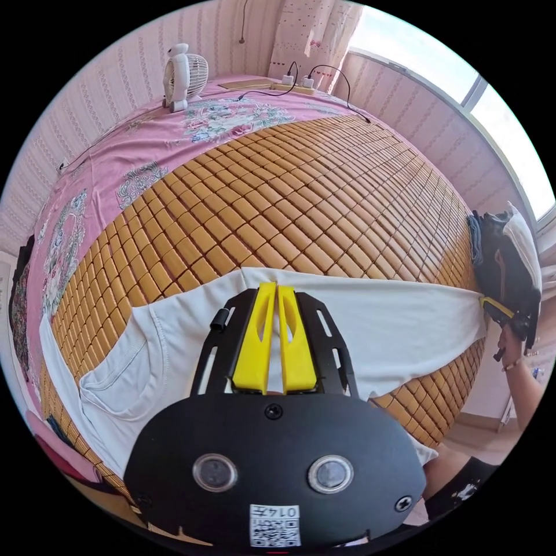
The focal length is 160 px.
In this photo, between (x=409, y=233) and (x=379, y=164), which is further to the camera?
(x=379, y=164)

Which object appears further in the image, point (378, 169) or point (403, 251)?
point (378, 169)

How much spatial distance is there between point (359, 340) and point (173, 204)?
1.146 feet

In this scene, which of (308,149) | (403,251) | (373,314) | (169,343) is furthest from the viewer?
(308,149)

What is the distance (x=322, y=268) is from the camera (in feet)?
0.70

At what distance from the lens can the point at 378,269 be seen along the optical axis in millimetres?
224

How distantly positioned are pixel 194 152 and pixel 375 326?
0.47 meters

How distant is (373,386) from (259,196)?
1.060 ft

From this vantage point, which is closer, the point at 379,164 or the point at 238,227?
the point at 238,227

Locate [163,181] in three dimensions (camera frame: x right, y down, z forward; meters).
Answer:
(-0.225, -0.198, 0.231)

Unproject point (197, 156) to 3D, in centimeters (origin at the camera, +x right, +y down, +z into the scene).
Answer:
(-16.8, -26.3, 25.2)

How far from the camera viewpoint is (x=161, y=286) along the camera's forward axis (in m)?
0.19

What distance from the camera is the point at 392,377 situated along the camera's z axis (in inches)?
7.18

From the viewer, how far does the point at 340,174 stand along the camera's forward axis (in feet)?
0.88

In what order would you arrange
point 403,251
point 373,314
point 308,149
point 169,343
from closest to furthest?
point 169,343 → point 373,314 → point 403,251 → point 308,149

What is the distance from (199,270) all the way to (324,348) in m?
0.18

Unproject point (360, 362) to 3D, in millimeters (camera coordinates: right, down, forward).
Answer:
(107, 102, 184)

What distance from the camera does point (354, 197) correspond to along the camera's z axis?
256mm

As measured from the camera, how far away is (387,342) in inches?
7.72

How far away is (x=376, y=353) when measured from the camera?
0.623 ft

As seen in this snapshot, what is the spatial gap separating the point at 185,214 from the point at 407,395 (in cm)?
45.5

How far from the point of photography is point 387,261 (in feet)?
0.75

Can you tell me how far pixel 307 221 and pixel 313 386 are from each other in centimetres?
22.0
